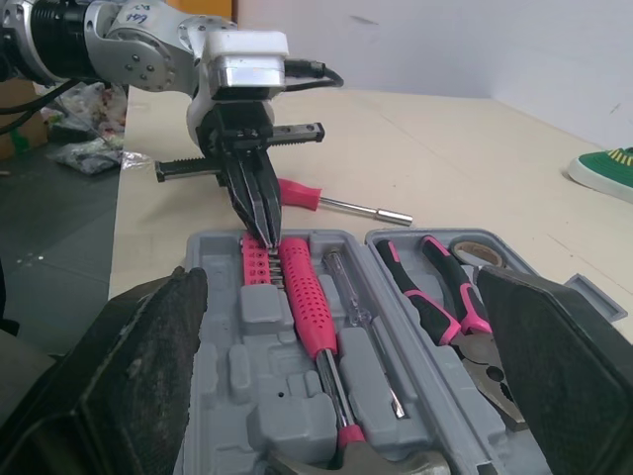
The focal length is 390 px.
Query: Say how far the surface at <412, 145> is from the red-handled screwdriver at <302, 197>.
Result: ~0.266 m.
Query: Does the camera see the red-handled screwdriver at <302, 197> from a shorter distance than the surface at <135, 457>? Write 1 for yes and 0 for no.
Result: 0
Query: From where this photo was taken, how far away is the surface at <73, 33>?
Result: ~0.280 m.
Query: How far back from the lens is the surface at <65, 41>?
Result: ~0.283 m.
